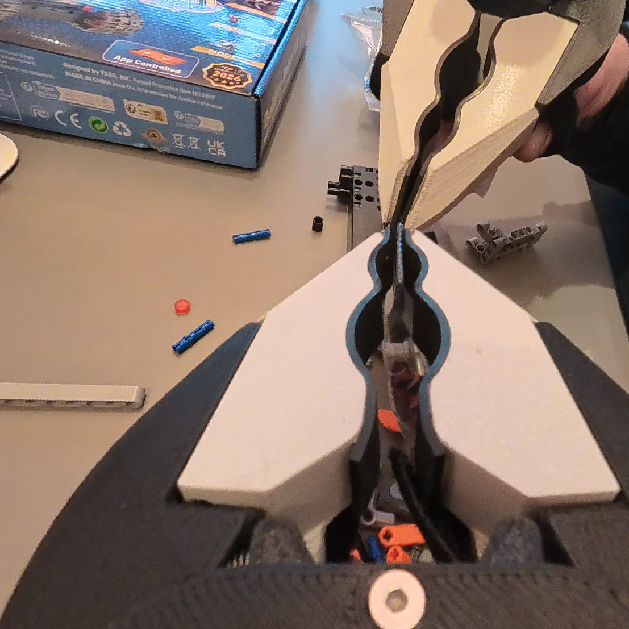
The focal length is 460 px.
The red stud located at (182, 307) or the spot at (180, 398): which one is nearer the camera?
Looks like the spot at (180, 398).
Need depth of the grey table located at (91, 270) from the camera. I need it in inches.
Somewhere near 11.3 in.
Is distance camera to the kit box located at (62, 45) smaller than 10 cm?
nope
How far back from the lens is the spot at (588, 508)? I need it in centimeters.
Around 5.8 cm.
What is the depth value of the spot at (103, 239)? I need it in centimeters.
Depth: 30.0 cm.
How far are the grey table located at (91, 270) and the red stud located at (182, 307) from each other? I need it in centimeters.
Approximately 5.8 cm.
